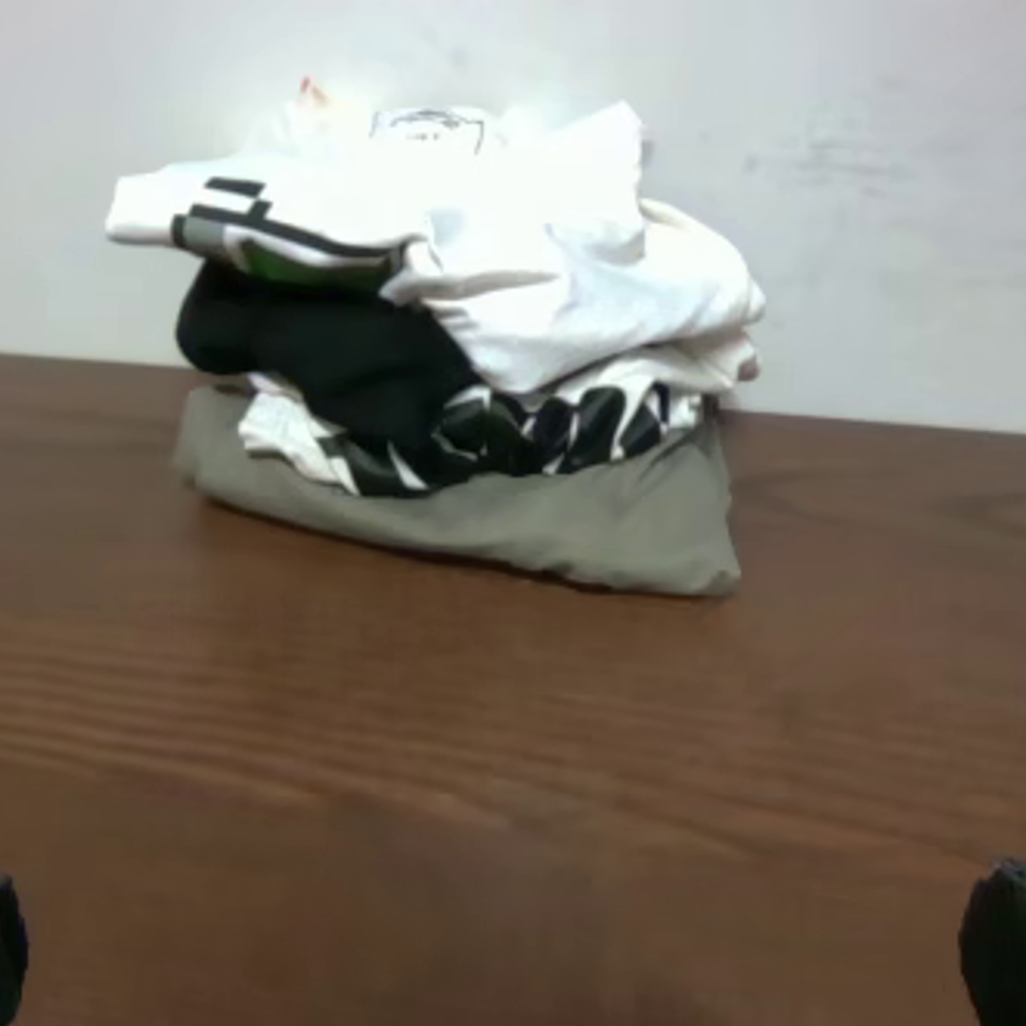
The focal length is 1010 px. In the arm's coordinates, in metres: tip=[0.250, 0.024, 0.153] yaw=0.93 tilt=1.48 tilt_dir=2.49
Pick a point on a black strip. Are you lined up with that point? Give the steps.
Black strip: at (540, 435)
Going straight down, the gripper lands: below the image
Error right in the image ≈ 0.023 m
Error up in the image ≈ 0.327 m
Image right, in the arm's axes = (cos(yaw), sin(yaw)) = (cos(0.93), sin(0.93)) = (0.598, 0.802)
Image up, in the arm's axes = (-sin(yaw), cos(yaw)) = (-0.802, 0.598)
Move = error right · image right + error up · image up = 0.023 · (0.598, 0.802) + 0.327 · (-0.802, 0.598) = (-0.249, 0.214) m
Target = tip + move = (0.250, 0.024) + (-0.249, 0.214) = (0.001, 0.238) m
Distance to move = √((-0.249)² + 0.214²) = 0.328 m
Lined up (within 0.02 m)? 0.328 ≥ 0.02, so no
